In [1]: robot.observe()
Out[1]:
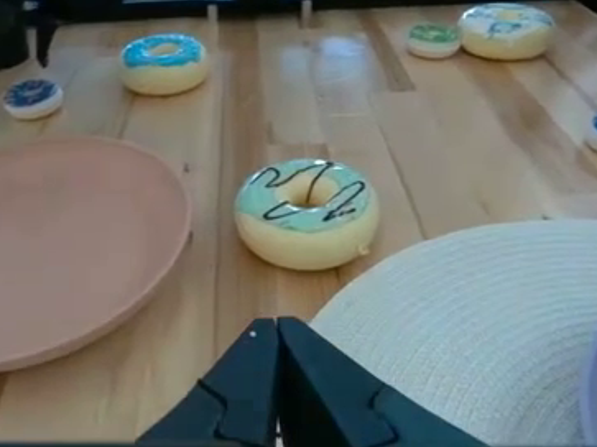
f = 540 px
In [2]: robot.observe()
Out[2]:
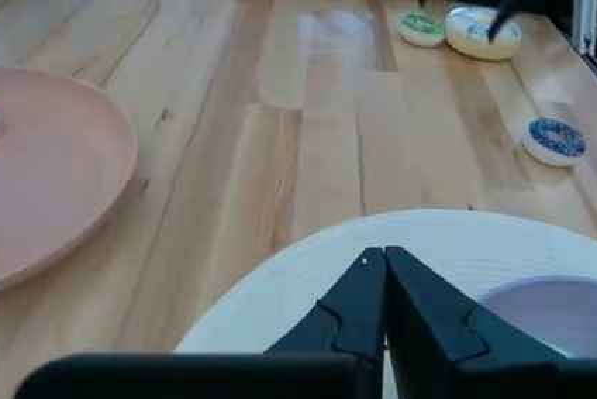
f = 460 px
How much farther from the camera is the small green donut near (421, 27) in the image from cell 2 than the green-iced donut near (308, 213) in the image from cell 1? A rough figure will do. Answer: 0.20 m
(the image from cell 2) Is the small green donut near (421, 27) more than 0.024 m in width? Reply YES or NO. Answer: YES
